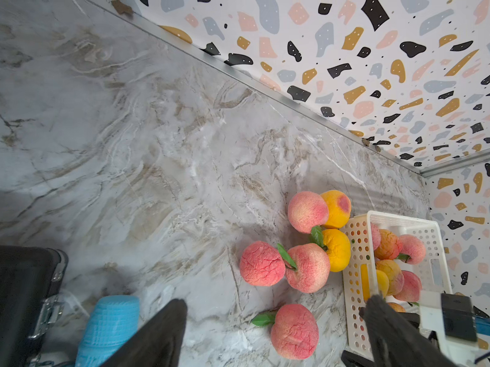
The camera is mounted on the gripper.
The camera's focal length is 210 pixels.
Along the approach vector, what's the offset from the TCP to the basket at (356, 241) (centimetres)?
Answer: 25.9 centimeters
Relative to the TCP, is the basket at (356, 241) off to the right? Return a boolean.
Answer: True
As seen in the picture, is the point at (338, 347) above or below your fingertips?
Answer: Below
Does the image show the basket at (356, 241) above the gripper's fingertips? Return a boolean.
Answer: True
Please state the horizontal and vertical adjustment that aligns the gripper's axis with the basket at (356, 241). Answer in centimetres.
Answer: 16.0 centimeters right; 18.1 centimeters down
